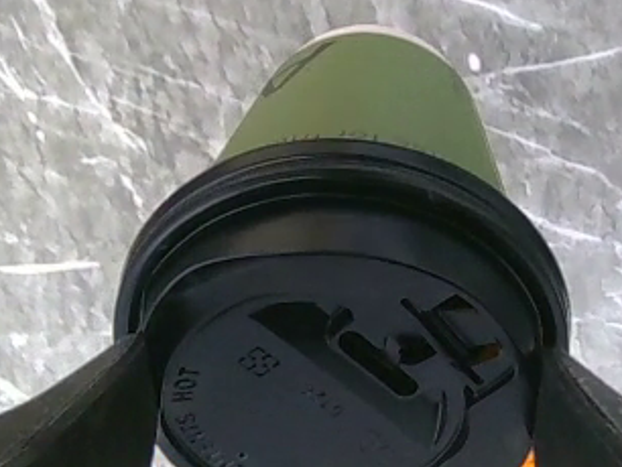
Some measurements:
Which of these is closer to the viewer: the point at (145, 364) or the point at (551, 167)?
The point at (145, 364) is closer.

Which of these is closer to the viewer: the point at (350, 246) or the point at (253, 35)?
Looks like the point at (350, 246).

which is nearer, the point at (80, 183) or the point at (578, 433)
The point at (578, 433).

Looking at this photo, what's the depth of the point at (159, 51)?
Maybe 0.409m.

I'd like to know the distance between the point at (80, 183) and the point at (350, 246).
roughly 0.326m

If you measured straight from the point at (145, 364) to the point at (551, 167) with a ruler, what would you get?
Around 0.256m, point to point.

